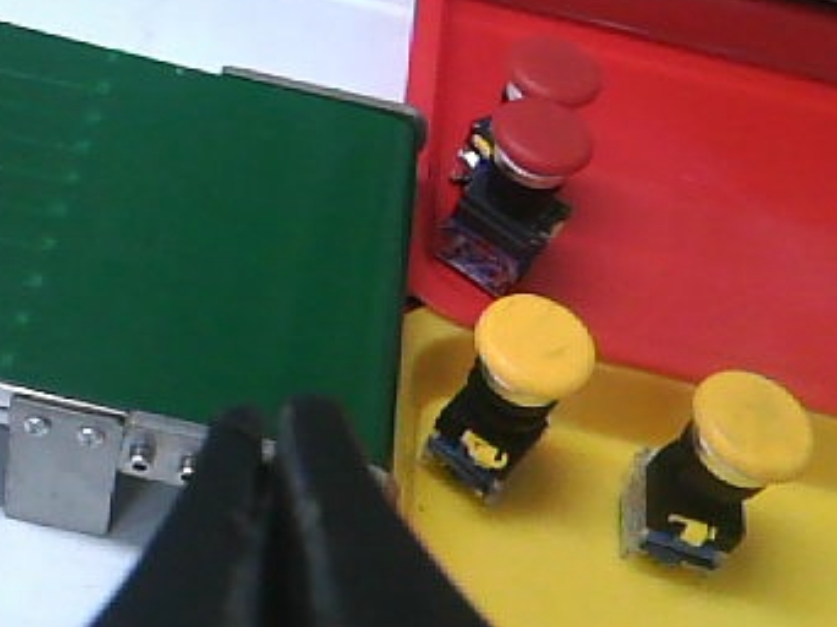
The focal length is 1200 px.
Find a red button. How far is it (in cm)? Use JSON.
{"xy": [551, 69], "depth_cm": 46.5}
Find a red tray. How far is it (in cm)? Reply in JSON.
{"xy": [818, 192], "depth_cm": 55.9}
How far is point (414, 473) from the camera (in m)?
0.421
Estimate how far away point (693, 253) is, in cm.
51.9
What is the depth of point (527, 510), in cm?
42.0
